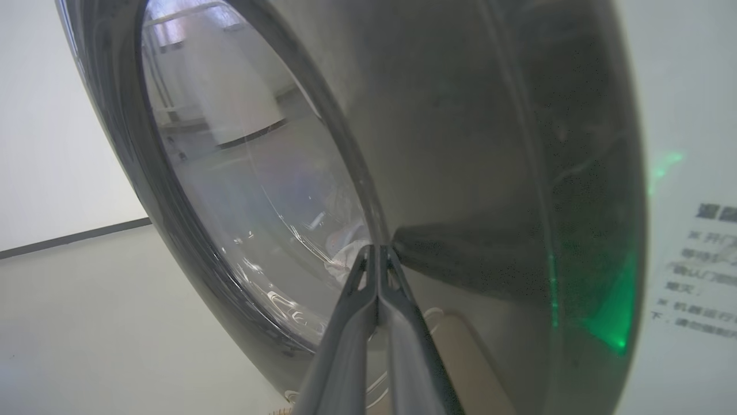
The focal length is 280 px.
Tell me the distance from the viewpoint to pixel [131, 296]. 88.5 centimeters
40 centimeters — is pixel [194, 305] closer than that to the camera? No
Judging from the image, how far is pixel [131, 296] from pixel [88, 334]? 15.2 centimeters
